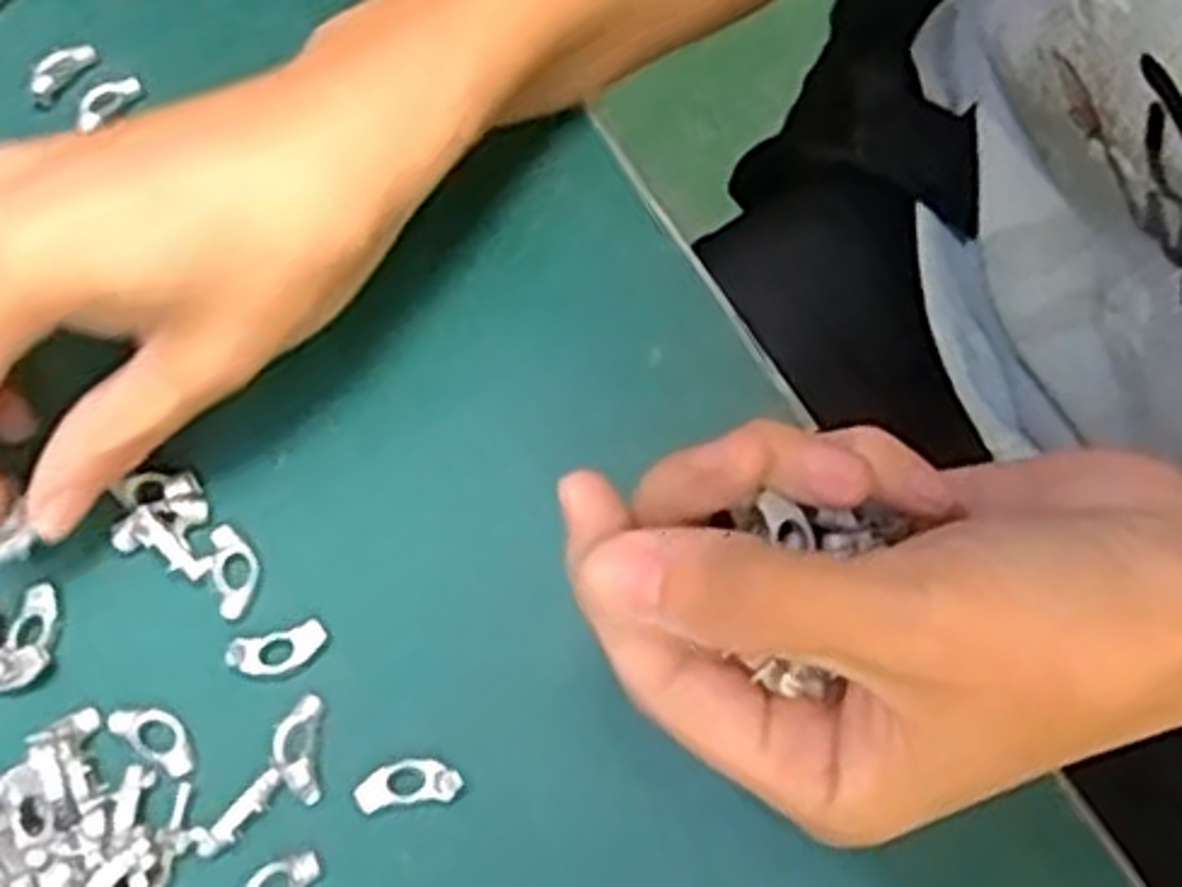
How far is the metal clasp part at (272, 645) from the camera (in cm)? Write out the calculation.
Endpoints: (226, 664), (329, 637)
True size ≈ 2.3 cm
Apparent size = √((329 - 226)² + (664 - 637)²) = 106 px
Focal length ≈ 1370 px
Distance from the camera = focal length × true size / apparent size = 1370 × 2.3 / 106 = 29.7 cm
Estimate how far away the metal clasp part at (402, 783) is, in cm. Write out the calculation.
Endpoints: (352, 792), (462, 776)
True size ≈ 2.3 cm
Apparent size = √((462 - 352)² + (792 - 776)²) = 111 px
Distance from the camera = focal length × true size / apparent size = 1370 × 2.3 / 111 = 28.4 cm
